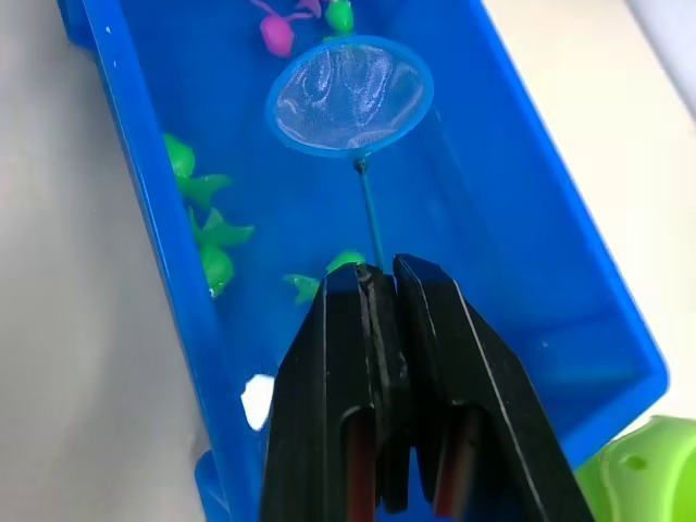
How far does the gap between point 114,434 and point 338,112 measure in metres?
0.16

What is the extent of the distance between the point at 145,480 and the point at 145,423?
0.065 ft

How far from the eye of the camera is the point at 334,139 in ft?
0.61

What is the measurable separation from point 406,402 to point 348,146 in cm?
14.2

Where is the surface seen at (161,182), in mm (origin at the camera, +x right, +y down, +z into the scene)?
(-54, -22, 123)

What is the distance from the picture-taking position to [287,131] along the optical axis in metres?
0.19

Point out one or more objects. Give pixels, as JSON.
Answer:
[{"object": "net", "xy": [349, 96]}]

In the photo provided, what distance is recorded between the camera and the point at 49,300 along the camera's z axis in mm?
160

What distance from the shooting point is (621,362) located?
0.19 m

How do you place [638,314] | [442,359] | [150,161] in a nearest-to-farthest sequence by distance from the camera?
[442,359]
[150,161]
[638,314]

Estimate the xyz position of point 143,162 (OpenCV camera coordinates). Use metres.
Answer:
(-0.059, -0.027, 0.122)

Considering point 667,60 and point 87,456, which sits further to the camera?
point 667,60

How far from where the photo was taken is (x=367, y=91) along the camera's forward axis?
190 mm

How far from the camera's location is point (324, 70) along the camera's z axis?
0.19 metres

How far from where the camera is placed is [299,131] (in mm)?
189

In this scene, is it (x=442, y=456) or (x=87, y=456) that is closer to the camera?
(x=442, y=456)

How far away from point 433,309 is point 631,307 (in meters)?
0.16

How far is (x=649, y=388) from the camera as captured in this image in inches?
7.09
